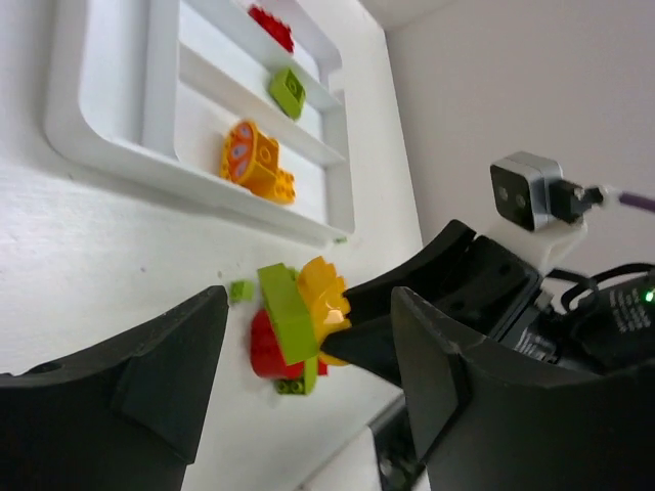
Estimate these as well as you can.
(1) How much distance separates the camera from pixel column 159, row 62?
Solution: 11 in.
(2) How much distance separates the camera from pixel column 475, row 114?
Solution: 32 in.
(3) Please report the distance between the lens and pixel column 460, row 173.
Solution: 32 in.
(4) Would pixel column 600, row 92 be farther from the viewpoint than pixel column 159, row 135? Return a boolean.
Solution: True
